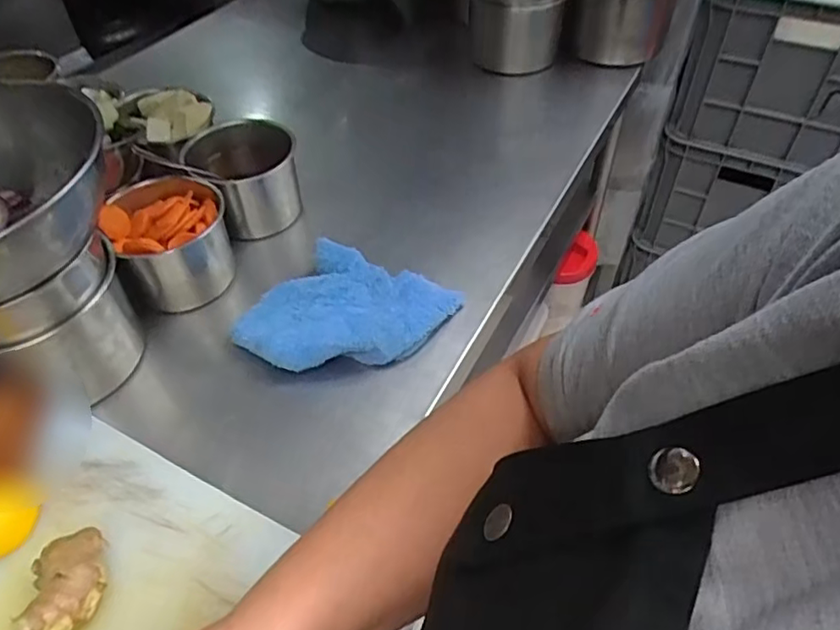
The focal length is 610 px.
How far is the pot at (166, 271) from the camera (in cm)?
59.7
